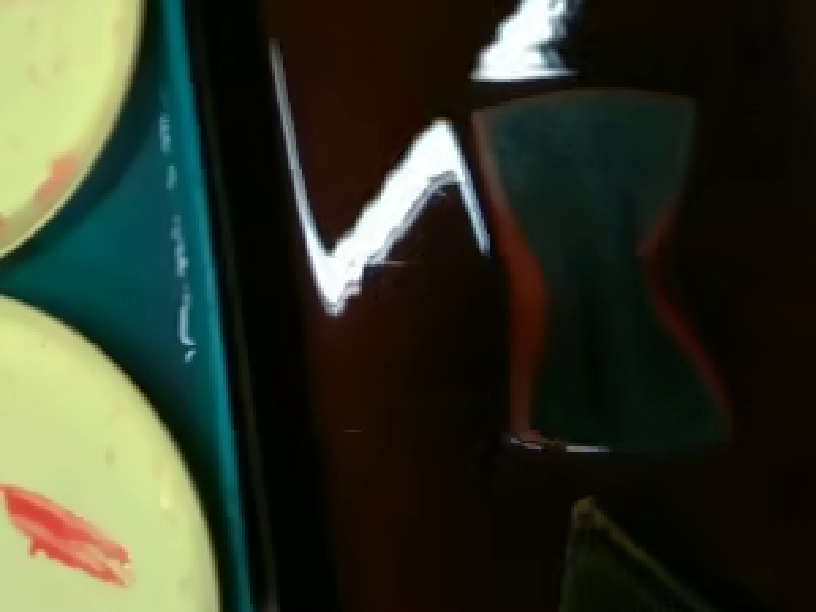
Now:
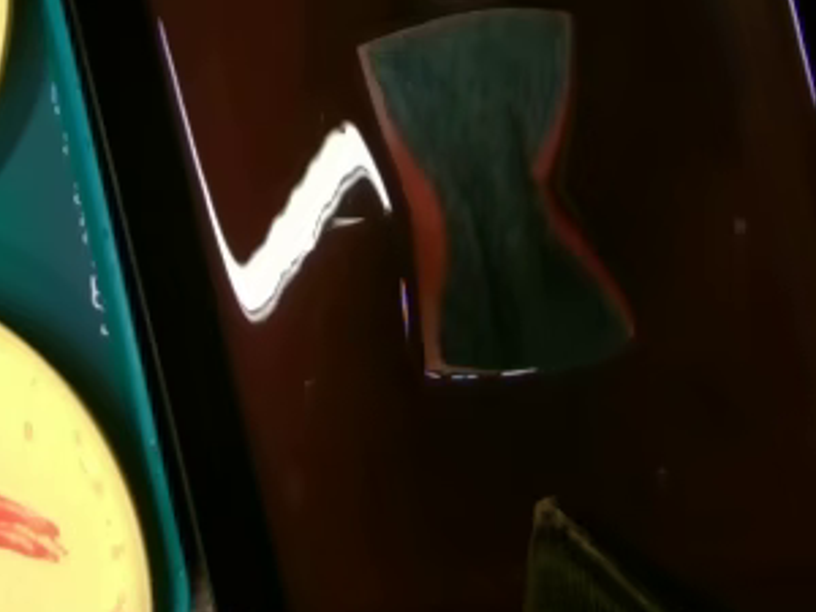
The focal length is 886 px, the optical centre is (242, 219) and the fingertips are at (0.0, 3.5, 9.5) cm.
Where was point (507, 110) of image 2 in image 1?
[621, 190]
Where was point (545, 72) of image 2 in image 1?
[663, 156]
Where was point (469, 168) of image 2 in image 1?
[578, 243]
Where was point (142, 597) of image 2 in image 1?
out of view
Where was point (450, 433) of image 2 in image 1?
[530, 503]
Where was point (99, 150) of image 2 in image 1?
[212, 190]
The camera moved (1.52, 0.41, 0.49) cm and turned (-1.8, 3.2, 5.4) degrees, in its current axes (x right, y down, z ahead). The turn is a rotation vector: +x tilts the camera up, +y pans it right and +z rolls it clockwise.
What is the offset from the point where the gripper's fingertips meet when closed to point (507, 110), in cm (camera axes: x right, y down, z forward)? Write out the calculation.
In image 1: (621, 190)
Lens distortion: small
With the camera's turn undone = (621, 190) rotated by (1.8, -3.2, -5.4) degrees = (559, 130)
Disparity in x = 559 − 507 = 52 px
Pixels from centre = 559 − 242 = 317 px
Depth = (focal length × move right − pixels from centre × move ahead) ÷ disparity = (886 × 1.52 − 317 × 0.49) ÷ 52 = (1346.72 − 155.33) ÷ 52 = 1191.39 ÷ 52 = 22.9 cm
Right of the camera = (x − centre x) × depth ÷ focal length = (507 − 242) × 22.9 ÷ 886 = 6.8 cm
Down from the camera = (y − centre y) × depth ÷ focal length = (110 − 219) × 22.9 ÷ 886 = -2.8 cm
Offset = (right, down, depth) − fingertips = (6.8, -2.8, 22.9) − (0.0, 3.5, 9.5) = (6.8, -6.3, 13.4) cm
If I closed now, would that point be between the fingertips? no
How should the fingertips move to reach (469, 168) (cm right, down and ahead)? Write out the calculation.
In image 1: (578, 243)
Lens distortion: small
With the camera's turn undone = (578, 243) rotated by (1.8, -3.2, -5.4) degrees = (522, 186)
Disparity in x = 522 − 469 = 53 px
Pixels from centre = 522 − 242 = 280 px
Depth = (focal length × move right − pixels from centre × move ahead) ÷ disparity = (886 × 1.52 − 280 × 0.49) ÷ 53 = (1346.72 − 137.2) ÷ 53 = 1209.52 ÷ 53 = 22.8 cm
Right of the camera = (x − centre x) × depth ÷ focal length = (469 − 242) × 22.8 ÷ 886 = 5.8 cm
Down from the camera = (y − centre y) × depth ÷ focal length = (168 − 219) × 22.8 ÷ 886 = -1.3 cm
Offset = (right, down, depth) − fingertips = (5.8, -1.3, 22.8) − (0.0, 3.5, 9.5) = (5.8, -4.8, 13.3) cm
If I closed now, would that point be between the fingertips? no
